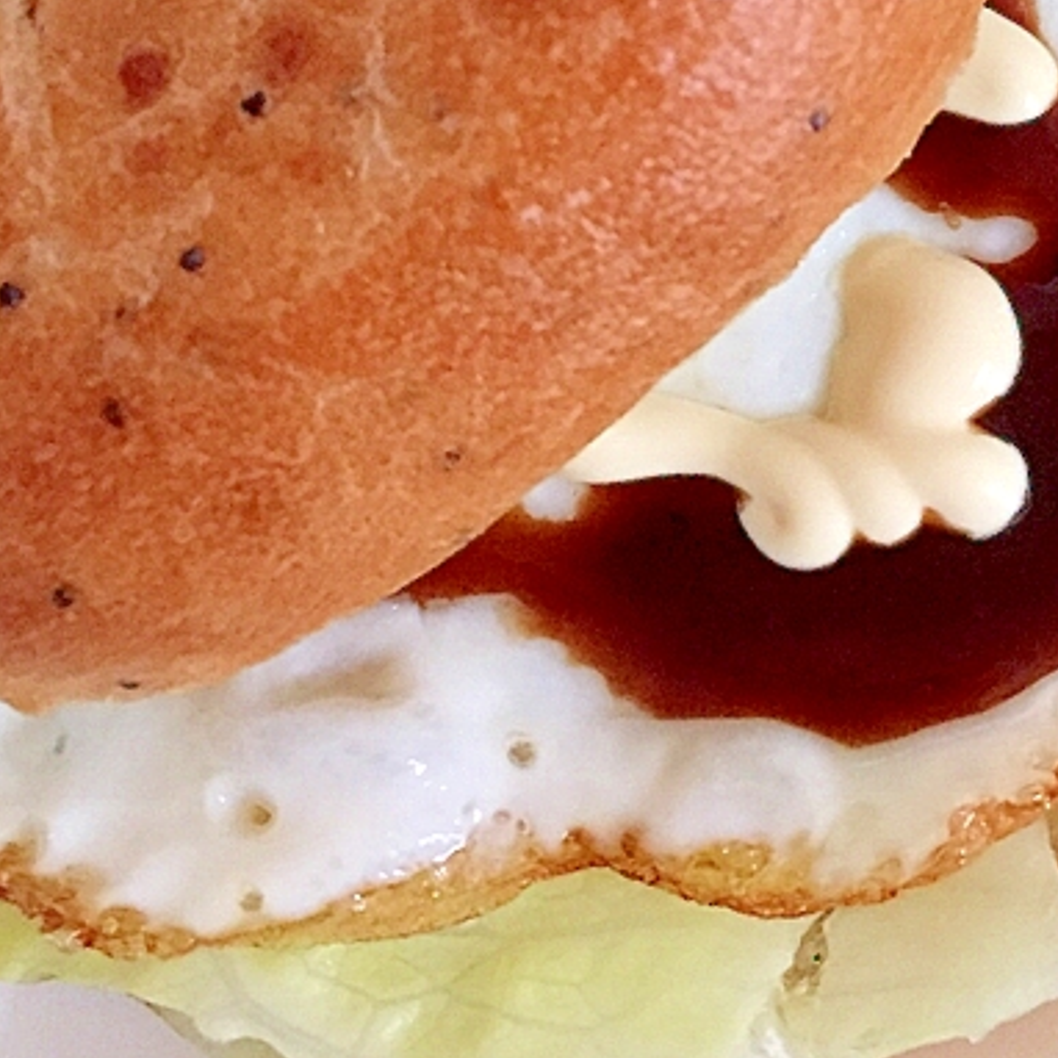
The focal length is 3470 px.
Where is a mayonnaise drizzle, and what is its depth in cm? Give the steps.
Pixel: (857, 425)
Edge pixels: (574, 480), (1017, 353)
Span in the image = sqrt((1017 - 574)^2 + (480 - 353)^2) = 461 px
True span: about 2.5 cm
Depth = focal length * true span / span in the image = 3470 * 2.5 / 461 = 18.8 cm
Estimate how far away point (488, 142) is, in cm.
15.4
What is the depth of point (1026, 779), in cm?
19.2
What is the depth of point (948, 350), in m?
0.190
